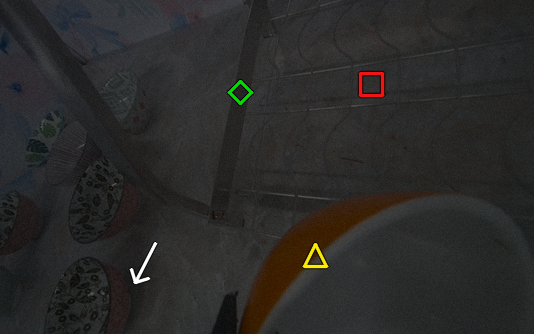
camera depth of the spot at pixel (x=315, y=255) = 6.1 centimeters.
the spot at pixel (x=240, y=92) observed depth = 25.1 centimeters.
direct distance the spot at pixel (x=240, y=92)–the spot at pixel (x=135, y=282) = 27.5 centimeters.
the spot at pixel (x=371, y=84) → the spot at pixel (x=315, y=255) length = 24.9 centimeters.
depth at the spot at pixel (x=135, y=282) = 30.2 centimeters.
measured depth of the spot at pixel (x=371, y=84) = 26.6 centimeters.
